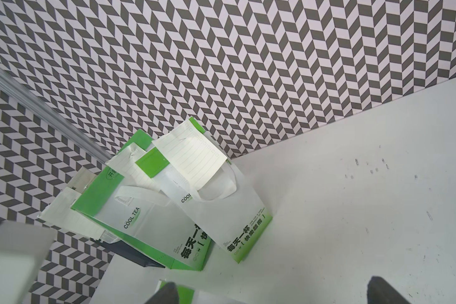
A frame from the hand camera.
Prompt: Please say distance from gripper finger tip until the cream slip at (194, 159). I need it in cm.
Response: approximately 29 cm

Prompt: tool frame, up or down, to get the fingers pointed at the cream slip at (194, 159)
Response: down

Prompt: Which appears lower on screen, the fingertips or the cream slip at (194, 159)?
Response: the fingertips

